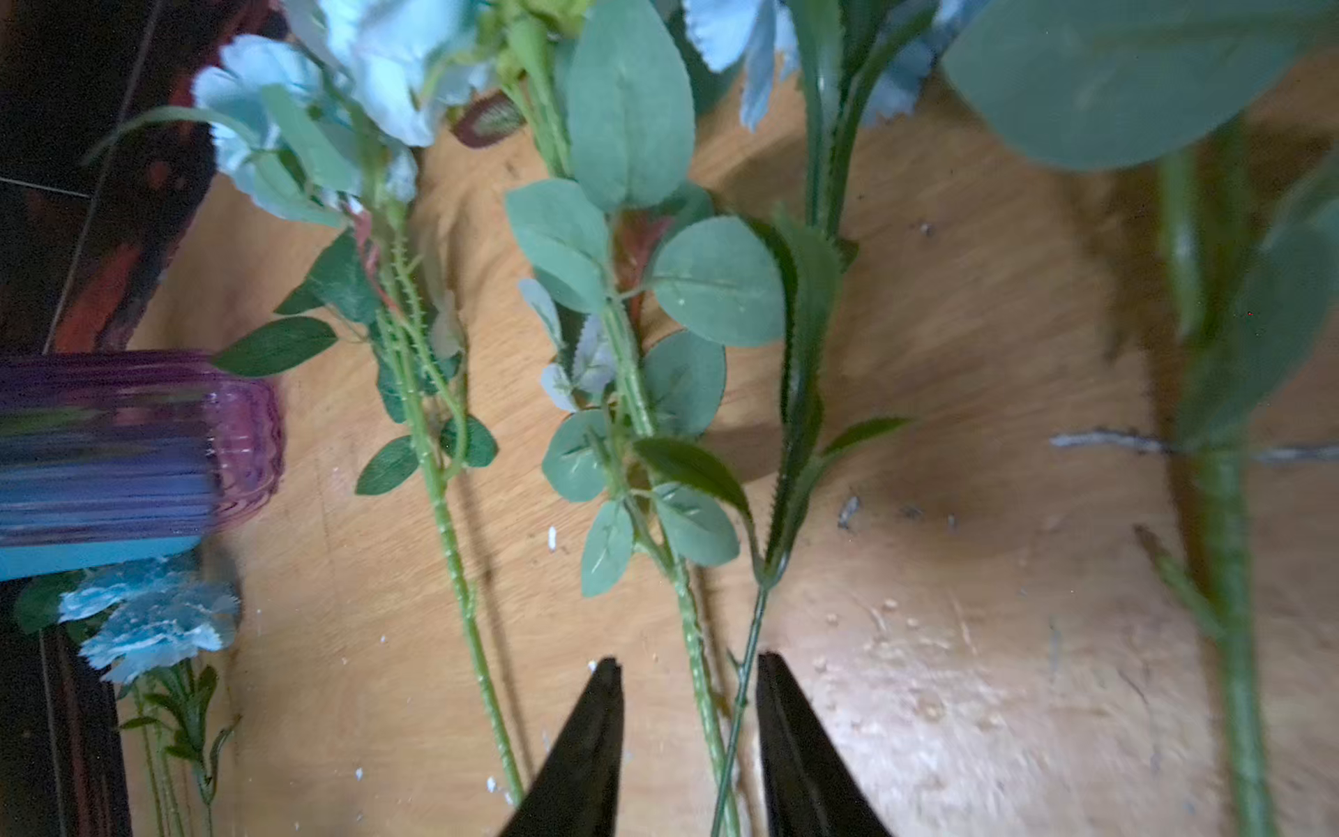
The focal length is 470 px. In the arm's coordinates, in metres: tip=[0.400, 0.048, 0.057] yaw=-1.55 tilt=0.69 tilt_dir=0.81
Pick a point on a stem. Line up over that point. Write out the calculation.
Stem: pixel (760, 605)
Where the gripper would land: (753, 611)
Error right in the image ≈ 0.003 m
Error up in the image ≈ 0.003 m
Image right, in the arm's axes = (cos(yaw), sin(yaw)) = (cos(-1.55), sin(-1.55)) = (0.021, -1.000)
Image up, in the arm's axes = (-sin(yaw), cos(yaw)) = (1.000, 0.021)
Move = error right × image right + error up × image up = 0.003 × (0.021, -1.000) + 0.003 × (1.000, 0.021) = (0.003, -0.003) m
New position = tip + move = (0.400, 0.048) + (0.003, -0.003) = (0.403, 0.045) m
Length of the move = √(0.003² + (-0.003)²) = 0.004 m
Already lined up (within 0.02 m)? 0.004 < 0.02, so yes
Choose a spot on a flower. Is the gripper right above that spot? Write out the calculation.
Flower: pixel (164, 626)
Where the gripper would land: (753, 611)
Error right in the image ≈ -0.386 m
Error up in the image ≈ -0.077 m
Image right, in the arm's axes = (cos(yaw), sin(yaw)) = (cos(-1.55), sin(-1.55)) = (0.021, -1.000)
Image up, in the arm's axes = (-sin(yaw), cos(yaw)) = (1.000, 0.021)
Move = error right × image right + error up × image up = -0.386 × (0.021, -1.000) + (-0.077) × (1.000, 0.021) = (-0.085, 0.384) m
New position = tip + move = (0.400, 0.048) + (-0.085, 0.384) = (0.315, 0.432) m
Length of the move = √((-0.085)² + 0.384²) = 0.393 m
Lined up (within 0.02 m)? 0.393 ≥ 0.02, so no
